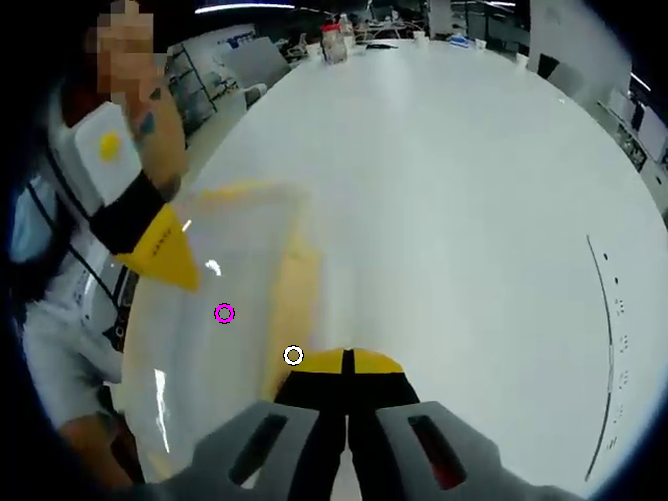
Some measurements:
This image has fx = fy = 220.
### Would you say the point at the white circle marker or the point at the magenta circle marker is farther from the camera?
point at the magenta circle marker

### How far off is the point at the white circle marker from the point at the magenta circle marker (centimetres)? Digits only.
8.1

